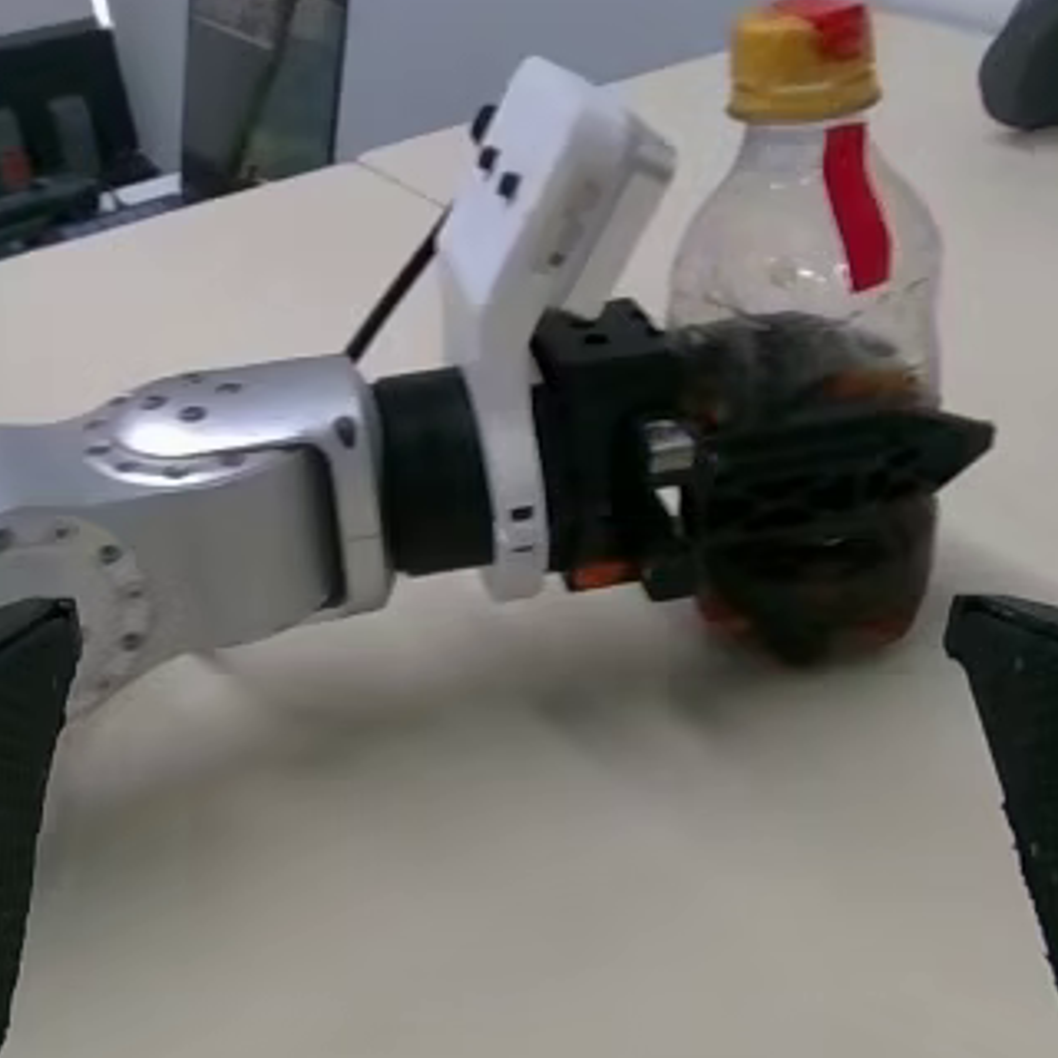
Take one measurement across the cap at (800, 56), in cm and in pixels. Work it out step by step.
True size ≈ 3.0 cm
Endpoints: (735, 56), (874, 56)
Apparent size = 874 - 735 = 139 px
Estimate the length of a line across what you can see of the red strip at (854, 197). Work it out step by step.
True size ≈ 3.7 cm
Endpoints: (838, 127), (876, 284)
Apparent size = √((876 - 838)² + (284 - 127)²) = 162 px
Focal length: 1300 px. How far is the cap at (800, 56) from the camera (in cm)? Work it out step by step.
Distance from the camera = focal length × true size / apparent size = 1300 × 3.0 / 139 = 28.1 cm
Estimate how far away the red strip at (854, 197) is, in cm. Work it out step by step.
Distance from the camera = focal length × true size / apparent size = 1300 × 3.7 / 162 = 29.7 cm
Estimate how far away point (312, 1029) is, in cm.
27.4
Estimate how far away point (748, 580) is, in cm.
32.3
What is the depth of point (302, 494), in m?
0.289
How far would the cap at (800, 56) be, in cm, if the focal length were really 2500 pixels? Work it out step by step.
Distance from the camera = focal length × true size / apparent size = 2500 × 3.0 / 139 = 54.0 cm
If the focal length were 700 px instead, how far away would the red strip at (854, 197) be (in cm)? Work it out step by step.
Distance from the camera = focal length × true size / apparent size = 700 × 3.7 / 162 = 16.0 cm
